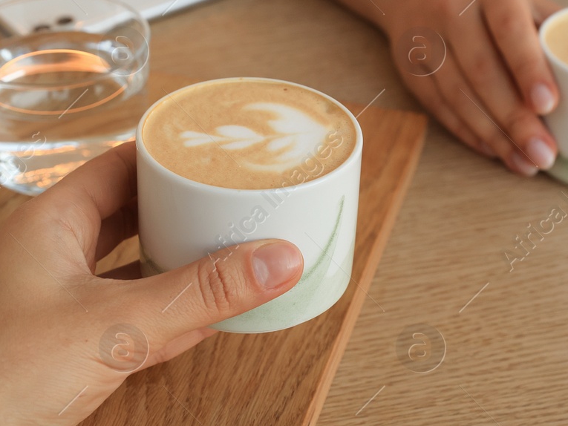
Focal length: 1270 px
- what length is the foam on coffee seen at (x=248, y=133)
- 3.0 in.
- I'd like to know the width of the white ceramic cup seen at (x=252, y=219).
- 3.3 in.
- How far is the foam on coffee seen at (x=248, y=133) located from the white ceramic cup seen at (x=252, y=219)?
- 1.7 in.
